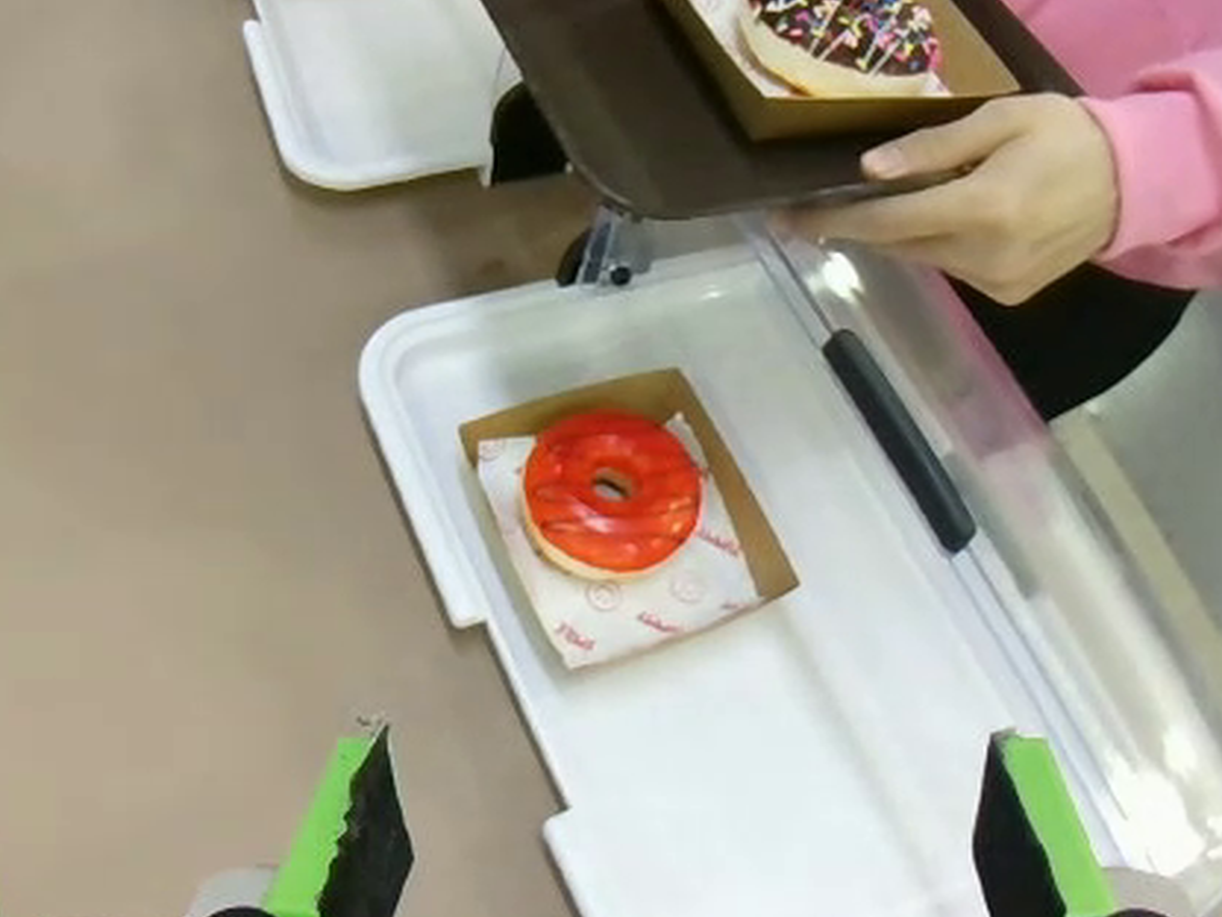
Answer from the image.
> To shift the view from the red-glazed donut at x=612, y=486 toward the sprinkled donut at x=838, y=30, should the camera pan right or left?
right
> After setting the jaws for the white plastic tray at x=768, y=783 and then reaching for the sprinkled donut at x=838, y=30, is the jaw gap too narrow or too wide?
too wide
> From the camera's view, which side of the sprinkled donut at x=838, y=30 faces away from the red-glazed donut at x=612, y=486, left or right, so a sideways reach there won't hit the red-glazed donut at x=612, y=486?
right
> Which would need a bigger patch of clear table to be put down, the sprinkled donut at x=838, y=30 or the white plastic tray at x=768, y=783?
the white plastic tray
